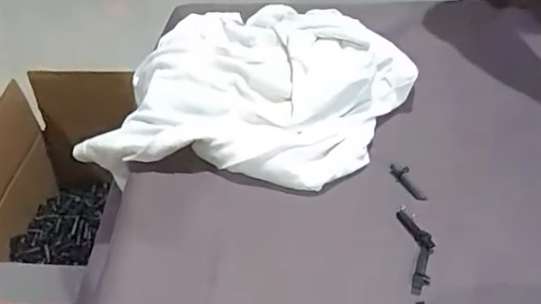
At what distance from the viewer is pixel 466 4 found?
574 millimetres

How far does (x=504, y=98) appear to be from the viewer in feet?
1.486

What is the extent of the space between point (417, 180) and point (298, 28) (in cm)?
16.1

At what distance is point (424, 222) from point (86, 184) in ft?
2.409

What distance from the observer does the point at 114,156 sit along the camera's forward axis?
435 mm

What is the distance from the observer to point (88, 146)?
17.30 inches

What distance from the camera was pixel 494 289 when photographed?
33.1cm

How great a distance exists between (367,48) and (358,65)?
0.016m

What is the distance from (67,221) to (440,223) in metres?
0.646

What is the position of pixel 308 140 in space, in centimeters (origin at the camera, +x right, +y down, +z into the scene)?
(2.8, -0.9, 40.8)

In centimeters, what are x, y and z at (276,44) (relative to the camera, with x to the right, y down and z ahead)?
(0.5, -9.0, 46.2)

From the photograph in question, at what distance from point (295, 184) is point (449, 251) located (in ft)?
0.369

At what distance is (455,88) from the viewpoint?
18.38 inches

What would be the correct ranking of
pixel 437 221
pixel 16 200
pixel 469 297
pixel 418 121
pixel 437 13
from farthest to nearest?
pixel 16 200 > pixel 437 13 > pixel 418 121 > pixel 437 221 > pixel 469 297

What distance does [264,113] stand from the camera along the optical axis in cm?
43.0

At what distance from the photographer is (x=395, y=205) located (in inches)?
15.07

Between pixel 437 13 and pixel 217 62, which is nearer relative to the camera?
pixel 217 62

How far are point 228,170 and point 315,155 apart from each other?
0.216 ft

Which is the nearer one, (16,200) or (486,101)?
(486,101)

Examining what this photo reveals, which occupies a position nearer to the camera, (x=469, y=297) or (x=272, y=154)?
(x=469, y=297)

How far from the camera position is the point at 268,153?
396 millimetres

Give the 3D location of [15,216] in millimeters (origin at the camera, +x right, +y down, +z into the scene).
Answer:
(-410, 104, 887)

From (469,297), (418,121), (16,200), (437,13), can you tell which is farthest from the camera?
(16,200)
